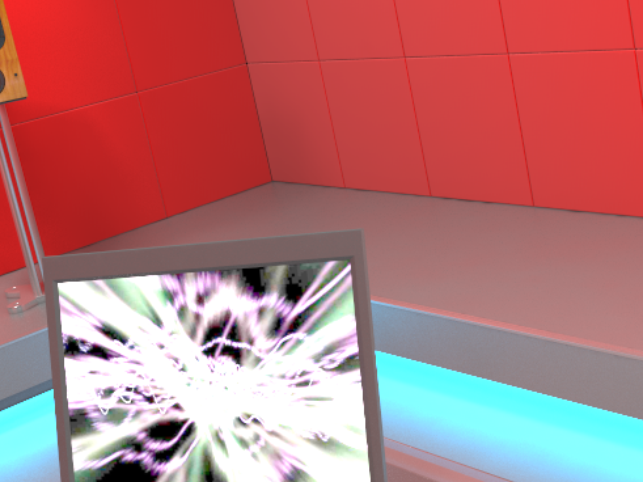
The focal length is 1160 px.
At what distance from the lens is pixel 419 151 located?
4.04m

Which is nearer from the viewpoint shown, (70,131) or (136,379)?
(136,379)

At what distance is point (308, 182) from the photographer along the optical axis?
467 cm

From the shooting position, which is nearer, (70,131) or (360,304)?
(360,304)

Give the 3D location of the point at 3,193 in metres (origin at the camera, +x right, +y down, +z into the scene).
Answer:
(-1.11, -0.17, 4.22)

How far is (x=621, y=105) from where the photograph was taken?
3244 mm

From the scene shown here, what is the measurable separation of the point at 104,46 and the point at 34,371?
1.40 metres

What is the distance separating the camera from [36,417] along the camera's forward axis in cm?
356

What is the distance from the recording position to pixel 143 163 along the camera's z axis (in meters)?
4.53

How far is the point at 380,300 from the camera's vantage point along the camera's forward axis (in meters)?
3.10

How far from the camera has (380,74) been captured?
408 centimetres

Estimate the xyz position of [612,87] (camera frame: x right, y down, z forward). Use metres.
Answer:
(0.83, -0.44, 3.25)

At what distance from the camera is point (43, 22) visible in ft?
13.9

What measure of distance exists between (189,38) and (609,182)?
1927mm

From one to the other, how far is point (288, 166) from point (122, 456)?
11.9ft

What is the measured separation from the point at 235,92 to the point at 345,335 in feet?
12.4

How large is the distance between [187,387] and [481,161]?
2798 mm

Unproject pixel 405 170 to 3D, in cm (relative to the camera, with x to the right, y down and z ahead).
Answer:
(30, -25, 414)

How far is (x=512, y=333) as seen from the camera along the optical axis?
270 centimetres

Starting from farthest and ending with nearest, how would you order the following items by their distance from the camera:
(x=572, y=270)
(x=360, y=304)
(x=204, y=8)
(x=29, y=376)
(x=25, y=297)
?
1. (x=204, y=8)
2. (x=25, y=297)
3. (x=29, y=376)
4. (x=572, y=270)
5. (x=360, y=304)

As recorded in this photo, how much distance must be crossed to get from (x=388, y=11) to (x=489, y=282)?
127 centimetres

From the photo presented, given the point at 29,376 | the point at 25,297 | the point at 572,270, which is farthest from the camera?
the point at 25,297

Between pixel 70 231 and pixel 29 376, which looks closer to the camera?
pixel 29 376
